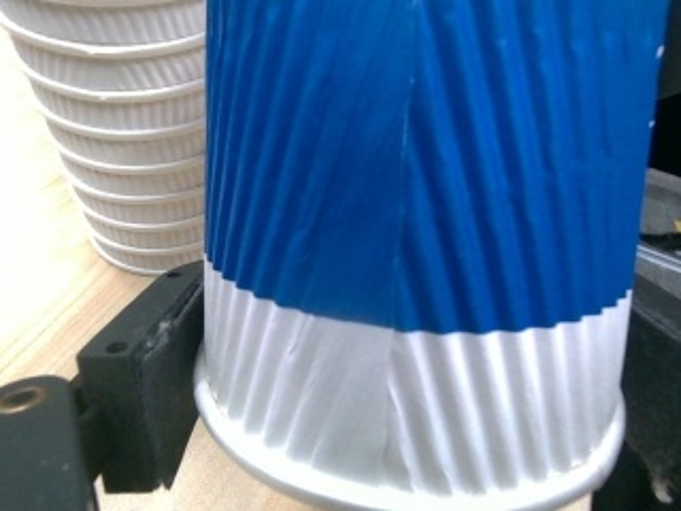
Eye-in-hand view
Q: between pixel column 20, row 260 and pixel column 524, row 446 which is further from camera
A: pixel column 20, row 260
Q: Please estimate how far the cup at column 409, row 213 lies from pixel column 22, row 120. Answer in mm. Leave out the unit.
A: 314
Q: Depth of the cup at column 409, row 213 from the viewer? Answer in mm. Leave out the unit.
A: 49
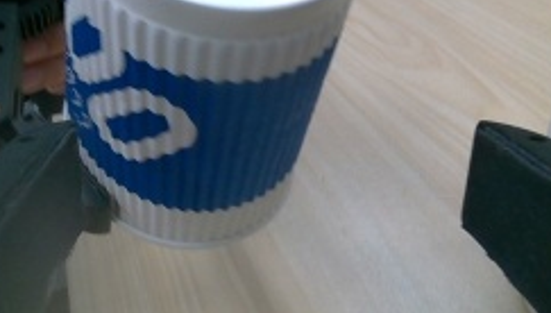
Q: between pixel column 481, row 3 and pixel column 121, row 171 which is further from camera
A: pixel column 481, row 3
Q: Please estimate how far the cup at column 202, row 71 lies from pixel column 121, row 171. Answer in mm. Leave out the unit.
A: 42
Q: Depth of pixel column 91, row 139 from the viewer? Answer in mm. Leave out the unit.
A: 121
